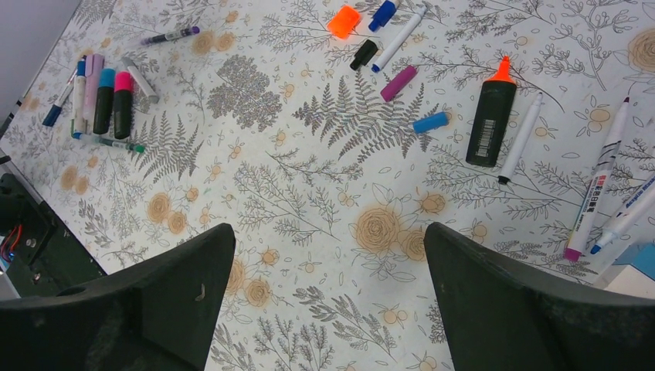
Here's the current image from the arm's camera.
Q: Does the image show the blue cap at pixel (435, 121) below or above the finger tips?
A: In the image, the blue cap at pixel (435, 121) is above the finger tips.
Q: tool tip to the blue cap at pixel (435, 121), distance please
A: Around 20.2 centimeters to the blue cap at pixel (435, 121).
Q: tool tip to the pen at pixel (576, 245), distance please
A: Around 20.5 centimeters to the pen at pixel (576, 245).
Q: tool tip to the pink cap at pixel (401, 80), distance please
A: Around 23.0 centimeters to the pink cap at pixel (401, 80).
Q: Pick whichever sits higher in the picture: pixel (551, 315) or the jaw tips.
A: The jaw tips are higher in the picture.
